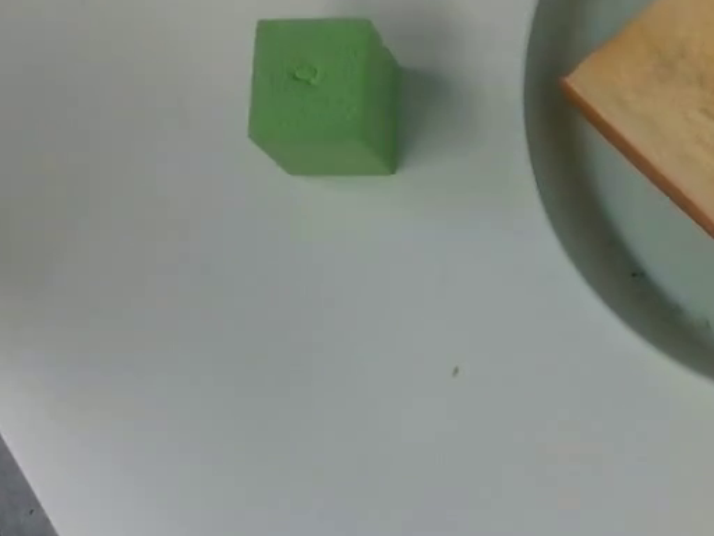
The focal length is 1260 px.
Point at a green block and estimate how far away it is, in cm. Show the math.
Location: (321, 69)
Edge pixels: (323, 20), (323, 175)
Span in the image = 175 - 20 = 155 px
True span: about 4.5 cm
Depth = focal length * true span / span in the image = 1260 * 4.5 / 155 = 36.6 cm
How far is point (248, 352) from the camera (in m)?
0.392
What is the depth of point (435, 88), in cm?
38.8
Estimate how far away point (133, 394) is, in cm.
40.0
